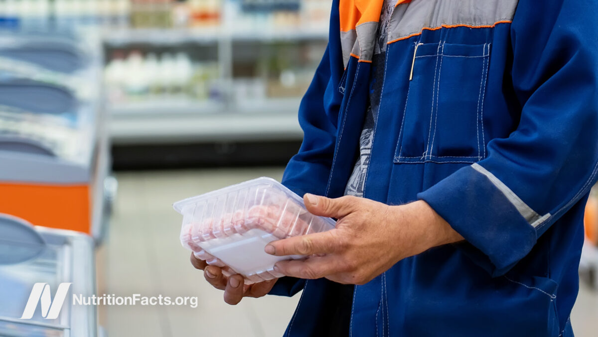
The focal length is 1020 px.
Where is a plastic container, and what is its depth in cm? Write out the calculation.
Location: (245, 226)
Endpoints: (181, 233), (333, 220)
Apparent span = sqrt((333 - 181)^2 + (233 - 220)^2) = 153 px
Physical span: about 19.5 cm
Depth = focal length * physical span / apparent span = 1020 * 19.5 / 153 = 130.0 cm
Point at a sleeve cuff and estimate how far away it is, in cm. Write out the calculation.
Location: (485, 217)
Endpoints: (445, 178), (525, 255)
Apparent span = sqrt((525 - 445)^2 + (255 - 178)^2) = 111 px
Physical span: about 13.6 cm
Depth = focal length * physical span / apparent span = 1020 * 13.6 / 111 = 125.0 cm
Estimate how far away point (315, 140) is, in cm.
159.8
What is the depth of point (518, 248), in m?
1.263
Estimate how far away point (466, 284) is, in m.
1.311
